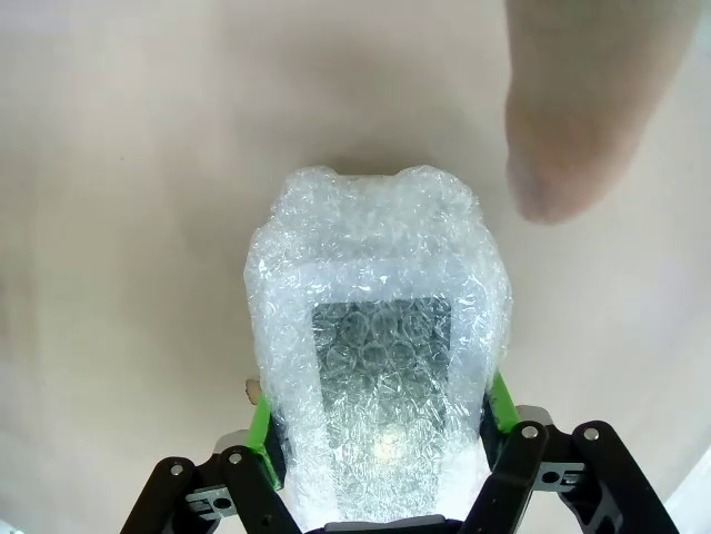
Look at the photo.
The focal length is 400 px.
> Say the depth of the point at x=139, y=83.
About 0.134m
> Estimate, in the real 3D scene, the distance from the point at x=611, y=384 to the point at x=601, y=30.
About 0.181m
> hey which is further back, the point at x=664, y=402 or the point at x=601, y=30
The point at x=664, y=402
